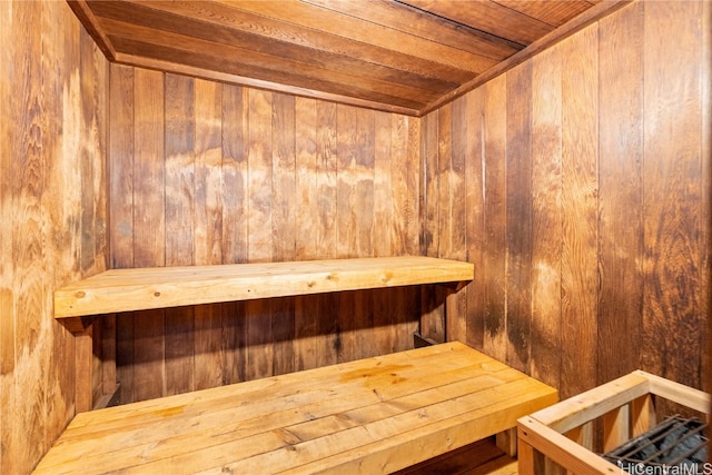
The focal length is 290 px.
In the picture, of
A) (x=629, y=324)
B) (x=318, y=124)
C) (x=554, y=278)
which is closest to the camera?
(x=629, y=324)

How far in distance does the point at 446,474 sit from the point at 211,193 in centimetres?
184

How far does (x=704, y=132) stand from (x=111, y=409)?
2.17m

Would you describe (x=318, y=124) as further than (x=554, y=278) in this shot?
Yes

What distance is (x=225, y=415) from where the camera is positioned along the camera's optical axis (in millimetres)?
1098

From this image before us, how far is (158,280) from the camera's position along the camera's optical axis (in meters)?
1.13

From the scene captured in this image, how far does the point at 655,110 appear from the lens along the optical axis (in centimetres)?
93

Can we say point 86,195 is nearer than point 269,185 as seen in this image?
Yes

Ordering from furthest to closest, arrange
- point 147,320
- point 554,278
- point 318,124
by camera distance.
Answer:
point 318,124
point 147,320
point 554,278

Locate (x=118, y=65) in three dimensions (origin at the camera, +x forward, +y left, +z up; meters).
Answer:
(1.42, 1.14, 0.83)

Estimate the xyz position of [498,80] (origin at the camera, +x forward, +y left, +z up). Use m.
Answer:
(1.48, -0.72, 0.79)

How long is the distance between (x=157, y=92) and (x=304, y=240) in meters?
1.06

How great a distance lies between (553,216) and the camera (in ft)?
4.08

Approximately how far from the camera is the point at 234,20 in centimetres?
117

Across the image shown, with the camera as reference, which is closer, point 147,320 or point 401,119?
point 147,320

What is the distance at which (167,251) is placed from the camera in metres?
1.50

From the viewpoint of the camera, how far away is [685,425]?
83 centimetres

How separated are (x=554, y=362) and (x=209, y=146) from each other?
1.95 meters

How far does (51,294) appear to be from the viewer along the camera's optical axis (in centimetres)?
94

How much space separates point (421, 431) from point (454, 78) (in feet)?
5.55

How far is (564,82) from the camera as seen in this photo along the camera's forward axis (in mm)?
1202

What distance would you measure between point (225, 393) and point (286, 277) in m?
0.55

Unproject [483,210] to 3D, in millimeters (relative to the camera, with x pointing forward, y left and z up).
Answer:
(1572, -682, 143)
